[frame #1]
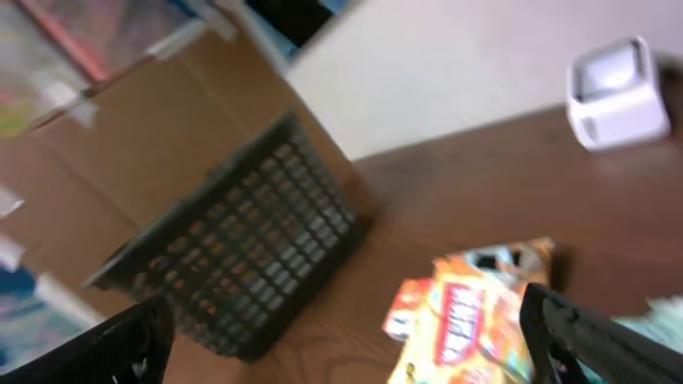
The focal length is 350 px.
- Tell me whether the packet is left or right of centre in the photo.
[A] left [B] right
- [B]
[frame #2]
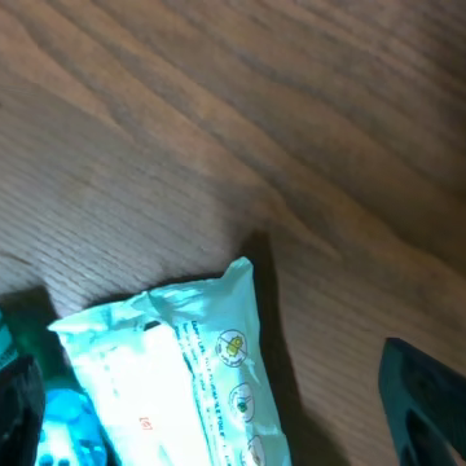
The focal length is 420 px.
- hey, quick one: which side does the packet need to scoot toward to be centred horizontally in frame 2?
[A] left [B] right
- [B]
